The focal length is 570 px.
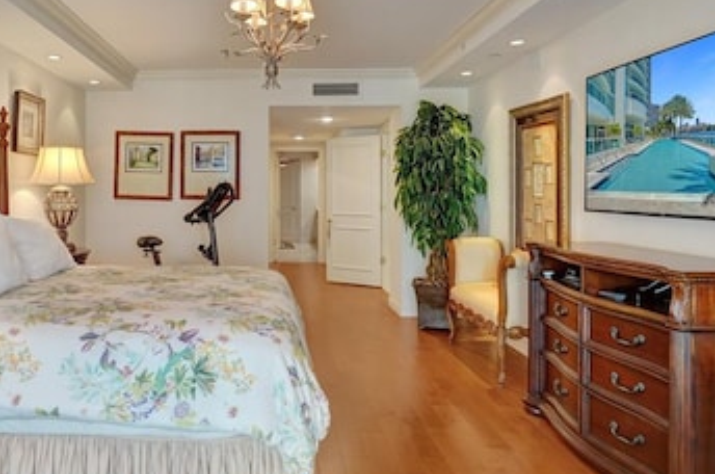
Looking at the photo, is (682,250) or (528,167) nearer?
(682,250)

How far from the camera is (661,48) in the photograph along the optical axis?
307cm

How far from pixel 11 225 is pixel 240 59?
2.86 meters

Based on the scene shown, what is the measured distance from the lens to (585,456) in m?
3.05

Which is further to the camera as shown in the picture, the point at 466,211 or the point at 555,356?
the point at 466,211

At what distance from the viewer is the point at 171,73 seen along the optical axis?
534 cm

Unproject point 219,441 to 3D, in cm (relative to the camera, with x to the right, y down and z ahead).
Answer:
(-51, 73, 207)

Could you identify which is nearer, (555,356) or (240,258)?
(555,356)

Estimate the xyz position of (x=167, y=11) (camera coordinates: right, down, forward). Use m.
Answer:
(-1.27, -1.51, 3.54)

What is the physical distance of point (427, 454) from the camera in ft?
9.87

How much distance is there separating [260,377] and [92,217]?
4.20 metres

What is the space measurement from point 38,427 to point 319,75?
4.35 meters

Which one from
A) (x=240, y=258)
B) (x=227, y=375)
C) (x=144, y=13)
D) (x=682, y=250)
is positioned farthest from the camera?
(x=240, y=258)

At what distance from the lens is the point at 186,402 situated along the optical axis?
1.99m

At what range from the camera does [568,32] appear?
391 cm

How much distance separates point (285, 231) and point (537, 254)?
7850 mm

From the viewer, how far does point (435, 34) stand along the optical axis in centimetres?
448

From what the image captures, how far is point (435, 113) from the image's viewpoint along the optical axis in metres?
5.45

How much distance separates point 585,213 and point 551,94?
0.92m

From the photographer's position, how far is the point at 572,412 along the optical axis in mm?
3195

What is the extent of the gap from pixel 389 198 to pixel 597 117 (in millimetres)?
3407

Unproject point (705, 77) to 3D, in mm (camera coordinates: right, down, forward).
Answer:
(1442, -696, 2716)

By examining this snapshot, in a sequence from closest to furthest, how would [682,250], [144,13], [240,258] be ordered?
1. [682,250]
2. [144,13]
3. [240,258]
